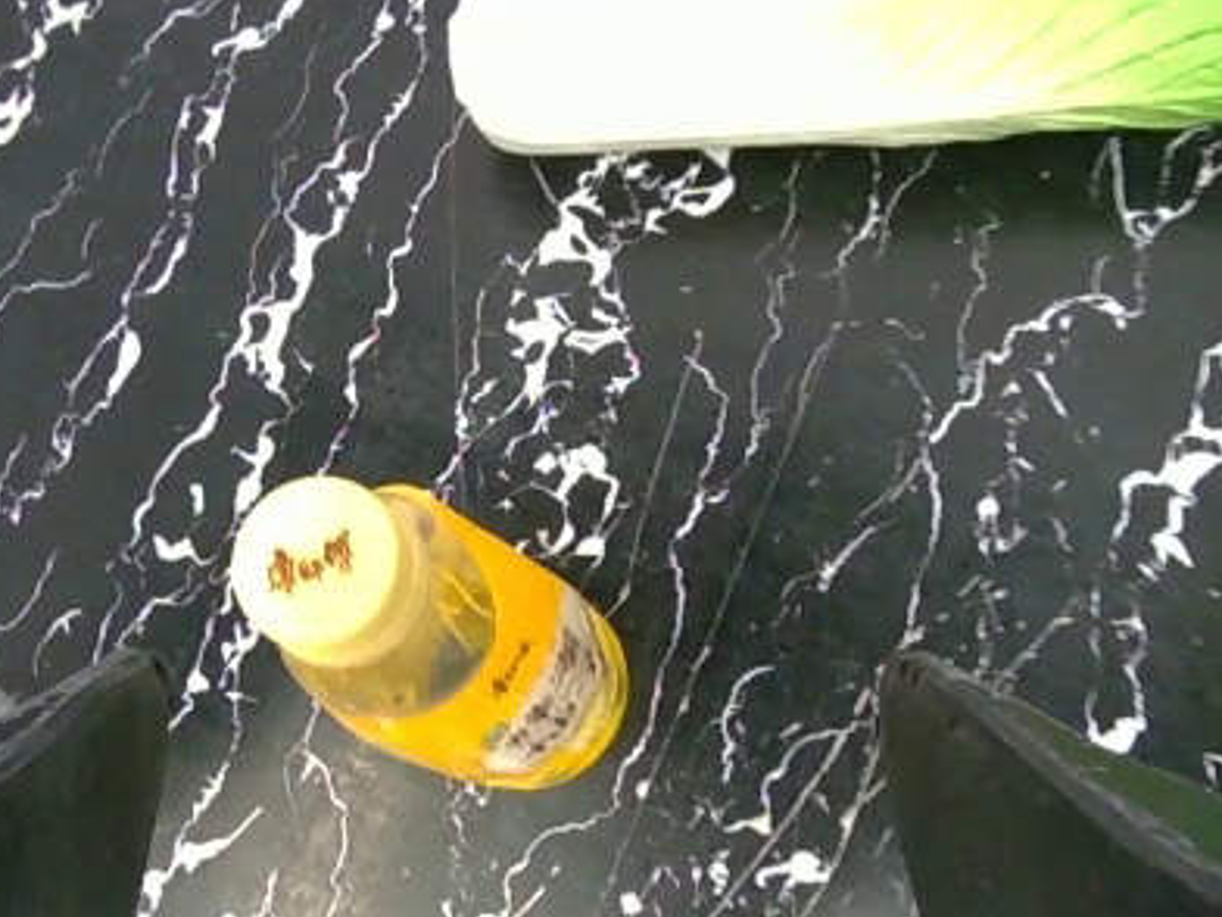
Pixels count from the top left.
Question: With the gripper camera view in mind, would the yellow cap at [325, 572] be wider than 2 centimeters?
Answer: Yes.

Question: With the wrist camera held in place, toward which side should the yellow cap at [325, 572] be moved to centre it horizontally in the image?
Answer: right

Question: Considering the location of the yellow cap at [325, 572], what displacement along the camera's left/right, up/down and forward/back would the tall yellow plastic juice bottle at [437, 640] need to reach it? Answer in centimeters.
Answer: 1.7 to the left, 1.3 up and 2.2 back

